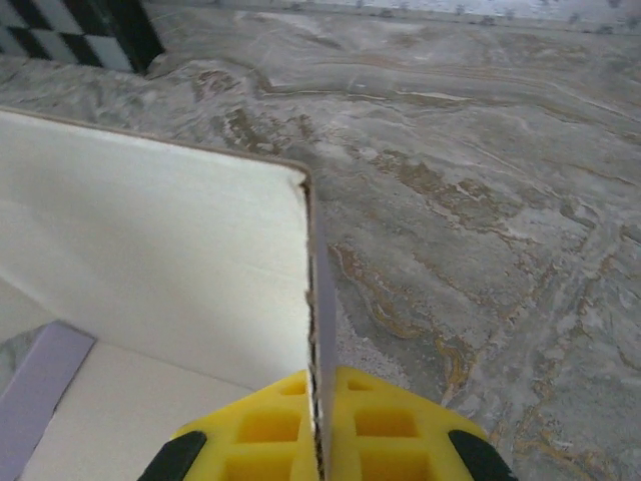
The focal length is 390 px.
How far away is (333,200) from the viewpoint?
12.47 inches

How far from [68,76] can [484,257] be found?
492 millimetres

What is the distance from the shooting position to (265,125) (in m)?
0.370

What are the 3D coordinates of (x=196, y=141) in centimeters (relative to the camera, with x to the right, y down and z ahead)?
(-11.8, -9.4, 37.0)

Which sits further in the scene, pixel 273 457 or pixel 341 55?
pixel 341 55

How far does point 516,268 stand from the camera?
269mm

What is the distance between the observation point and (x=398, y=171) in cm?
32.4

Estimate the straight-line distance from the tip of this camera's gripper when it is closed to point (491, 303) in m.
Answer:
0.200

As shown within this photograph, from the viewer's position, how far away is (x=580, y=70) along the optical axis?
0.358m

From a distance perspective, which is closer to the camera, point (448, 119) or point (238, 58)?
point (448, 119)

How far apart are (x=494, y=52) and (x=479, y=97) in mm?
68

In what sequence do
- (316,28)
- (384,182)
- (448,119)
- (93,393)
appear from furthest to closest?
(316,28) > (448,119) > (384,182) > (93,393)

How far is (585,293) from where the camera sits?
0.254 meters

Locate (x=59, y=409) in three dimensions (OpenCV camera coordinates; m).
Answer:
(-0.173, 0.111, 0.255)

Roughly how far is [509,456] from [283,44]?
428mm

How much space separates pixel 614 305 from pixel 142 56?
49.2 centimetres

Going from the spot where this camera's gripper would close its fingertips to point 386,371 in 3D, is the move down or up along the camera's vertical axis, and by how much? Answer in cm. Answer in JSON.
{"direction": "down", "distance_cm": 4.6}

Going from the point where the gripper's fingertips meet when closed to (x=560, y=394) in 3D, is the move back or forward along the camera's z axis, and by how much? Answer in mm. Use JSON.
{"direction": "forward", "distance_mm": 133}

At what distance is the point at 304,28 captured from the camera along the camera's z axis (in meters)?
0.444

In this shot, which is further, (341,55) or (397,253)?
(341,55)

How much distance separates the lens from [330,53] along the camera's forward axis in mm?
415

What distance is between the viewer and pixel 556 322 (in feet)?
0.811

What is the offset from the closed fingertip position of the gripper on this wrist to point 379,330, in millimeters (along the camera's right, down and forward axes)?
(37, 24, 165)

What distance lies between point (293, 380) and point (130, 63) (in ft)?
1.511

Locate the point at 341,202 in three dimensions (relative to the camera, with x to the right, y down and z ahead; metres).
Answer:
(0.015, -0.030, 0.314)

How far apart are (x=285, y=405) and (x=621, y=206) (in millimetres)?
313

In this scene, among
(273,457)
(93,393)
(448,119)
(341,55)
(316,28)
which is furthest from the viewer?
(316,28)
